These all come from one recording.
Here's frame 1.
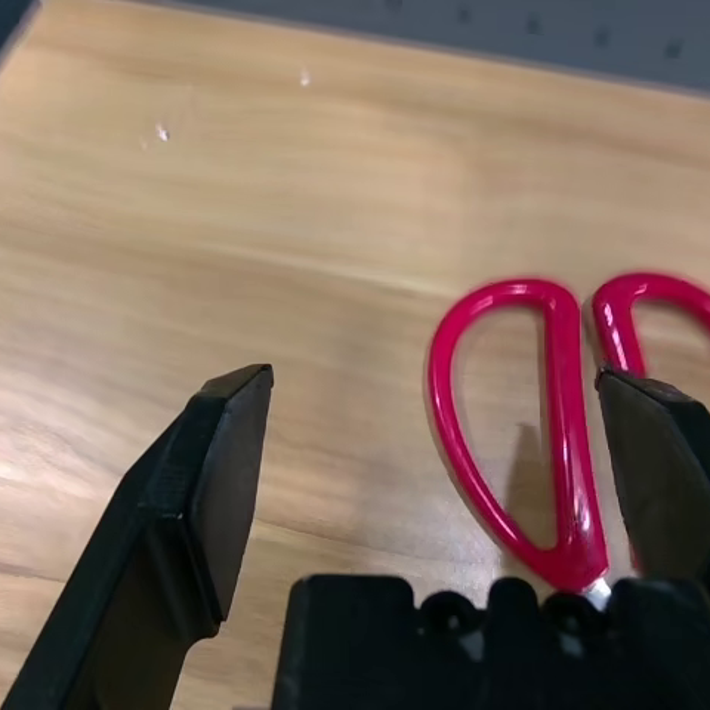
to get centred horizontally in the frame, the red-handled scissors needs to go left.
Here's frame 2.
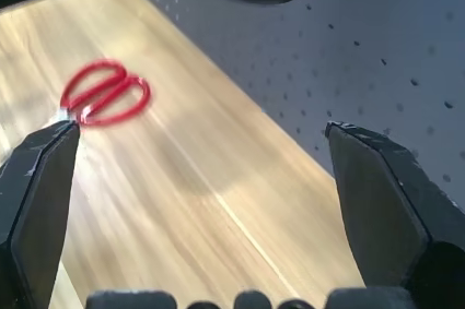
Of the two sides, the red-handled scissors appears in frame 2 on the left.
